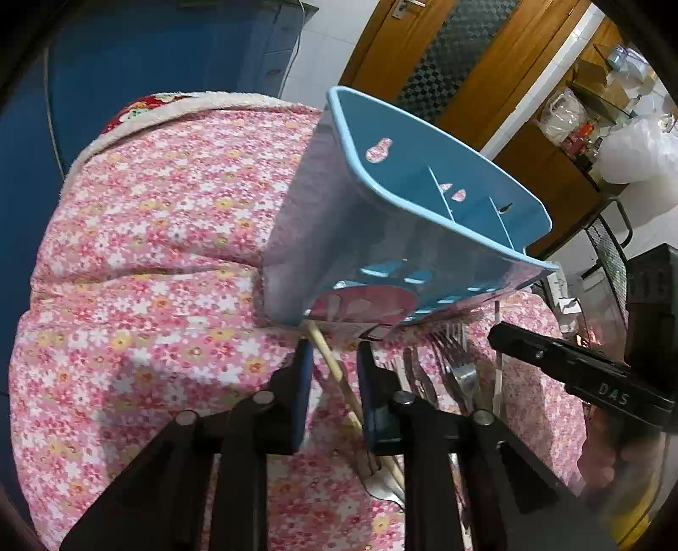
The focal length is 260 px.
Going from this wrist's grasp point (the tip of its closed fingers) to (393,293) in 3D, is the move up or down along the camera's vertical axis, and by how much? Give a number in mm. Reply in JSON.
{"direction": "up", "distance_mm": 31}

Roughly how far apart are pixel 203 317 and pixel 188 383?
0.046 meters

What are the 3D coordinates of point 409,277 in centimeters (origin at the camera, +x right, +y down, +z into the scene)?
(2.8, -0.2, 9.9)

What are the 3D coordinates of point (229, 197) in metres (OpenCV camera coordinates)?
(-0.084, -0.065, 0.180)

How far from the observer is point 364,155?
0.109 metres

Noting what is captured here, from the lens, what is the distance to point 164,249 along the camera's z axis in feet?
0.467

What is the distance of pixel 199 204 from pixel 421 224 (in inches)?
6.51

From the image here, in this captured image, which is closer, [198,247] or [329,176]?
[329,176]

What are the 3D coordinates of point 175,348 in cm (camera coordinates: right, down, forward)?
(-8.6, 3.4, 11.5)

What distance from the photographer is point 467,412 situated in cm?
15.7

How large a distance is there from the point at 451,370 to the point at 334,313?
0.105 m

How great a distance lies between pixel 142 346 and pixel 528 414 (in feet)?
1.007

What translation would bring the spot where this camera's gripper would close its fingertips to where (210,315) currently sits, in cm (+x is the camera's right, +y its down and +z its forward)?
(-7.9, -1.4, 1.7)

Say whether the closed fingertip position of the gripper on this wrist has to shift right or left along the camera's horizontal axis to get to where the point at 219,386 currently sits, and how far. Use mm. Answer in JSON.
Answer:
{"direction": "left", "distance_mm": 61}

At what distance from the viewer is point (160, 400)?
3.92 inches

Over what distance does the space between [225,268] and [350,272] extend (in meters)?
0.113

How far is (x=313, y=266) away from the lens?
9.5 centimetres

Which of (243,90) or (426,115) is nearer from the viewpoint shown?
(243,90)

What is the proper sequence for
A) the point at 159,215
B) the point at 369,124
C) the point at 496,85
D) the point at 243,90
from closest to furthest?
the point at 369,124 < the point at 159,215 < the point at 243,90 < the point at 496,85

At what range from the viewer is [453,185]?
13.8 cm

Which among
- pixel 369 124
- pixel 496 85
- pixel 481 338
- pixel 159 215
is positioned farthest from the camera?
pixel 496 85

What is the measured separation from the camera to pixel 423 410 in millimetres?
71

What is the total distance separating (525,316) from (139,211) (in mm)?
387

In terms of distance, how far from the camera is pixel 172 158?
180 millimetres

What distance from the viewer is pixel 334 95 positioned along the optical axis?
0.071 meters

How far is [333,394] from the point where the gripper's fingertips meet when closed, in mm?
27

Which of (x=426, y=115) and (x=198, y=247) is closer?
(x=198, y=247)
